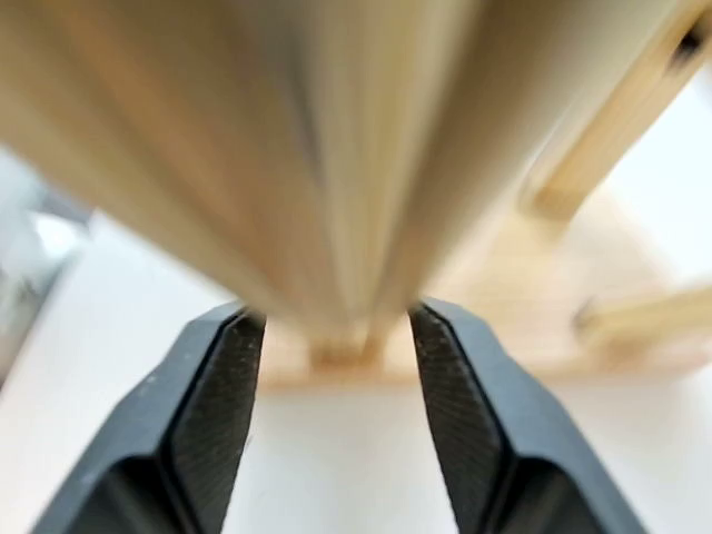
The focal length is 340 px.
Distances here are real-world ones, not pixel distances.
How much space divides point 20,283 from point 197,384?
6.93 inches

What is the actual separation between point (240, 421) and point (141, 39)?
2.88 inches

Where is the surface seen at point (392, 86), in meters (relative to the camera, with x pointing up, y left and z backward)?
(0.024, -0.005, -0.041)

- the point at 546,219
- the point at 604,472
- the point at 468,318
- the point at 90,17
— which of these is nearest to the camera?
the point at 90,17

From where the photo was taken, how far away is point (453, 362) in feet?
0.220

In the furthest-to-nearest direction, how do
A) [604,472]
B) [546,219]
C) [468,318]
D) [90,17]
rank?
[546,219] > [468,318] > [604,472] > [90,17]

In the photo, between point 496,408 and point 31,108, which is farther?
point 496,408

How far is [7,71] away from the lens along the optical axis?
0.108 ft

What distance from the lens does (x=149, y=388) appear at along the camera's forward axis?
0.060 m

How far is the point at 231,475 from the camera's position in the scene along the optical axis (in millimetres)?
74

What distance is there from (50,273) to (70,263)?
0.011m

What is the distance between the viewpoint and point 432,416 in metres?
0.081

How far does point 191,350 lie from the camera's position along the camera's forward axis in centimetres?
6.8

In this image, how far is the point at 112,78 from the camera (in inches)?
1.37

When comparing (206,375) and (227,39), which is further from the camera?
(206,375)

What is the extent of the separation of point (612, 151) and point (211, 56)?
0.201 metres

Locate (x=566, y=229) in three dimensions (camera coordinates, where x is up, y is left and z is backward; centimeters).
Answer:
(3.0, -11.9, -18.6)

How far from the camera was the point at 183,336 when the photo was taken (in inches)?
2.90

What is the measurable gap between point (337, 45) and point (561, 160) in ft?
0.614

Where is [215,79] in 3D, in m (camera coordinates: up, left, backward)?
(0.022, 0.015, -0.037)

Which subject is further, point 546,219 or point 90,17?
point 546,219

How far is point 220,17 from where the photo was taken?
3.4 centimetres

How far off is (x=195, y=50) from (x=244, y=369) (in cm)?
6.4
